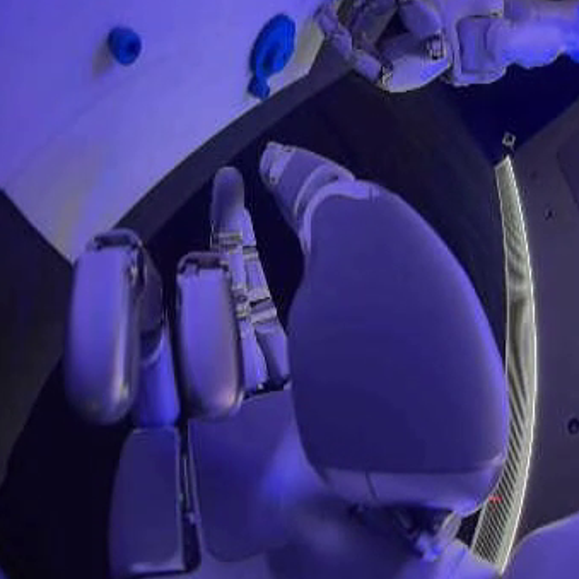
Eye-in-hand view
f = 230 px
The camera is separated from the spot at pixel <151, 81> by 11cm.
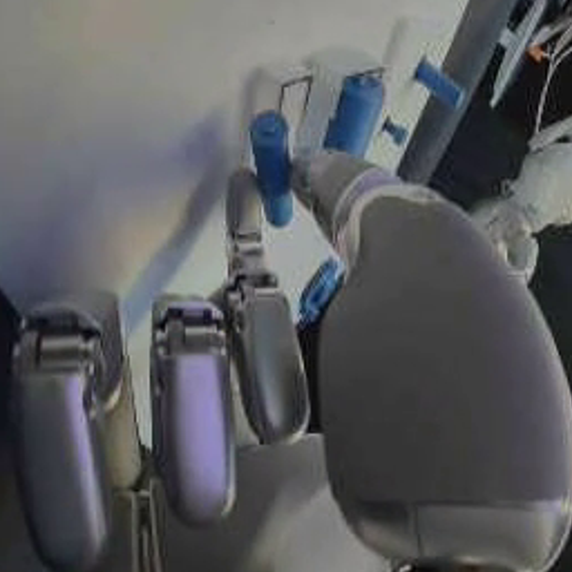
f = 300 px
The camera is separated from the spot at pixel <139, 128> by 9cm.
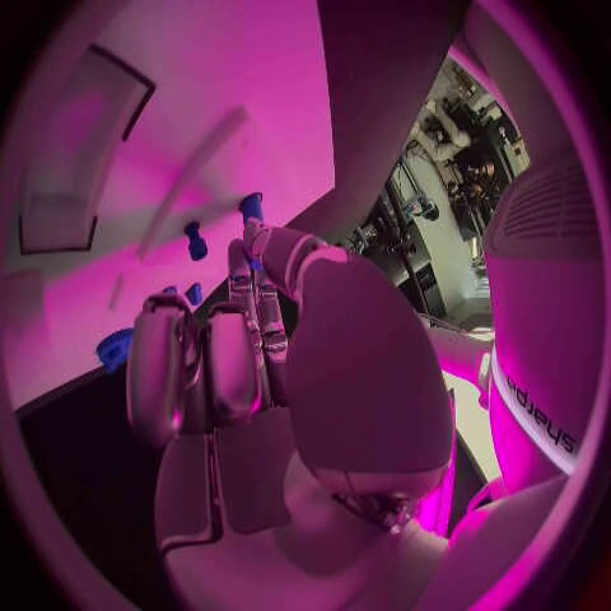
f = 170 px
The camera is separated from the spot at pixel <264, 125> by 8cm.
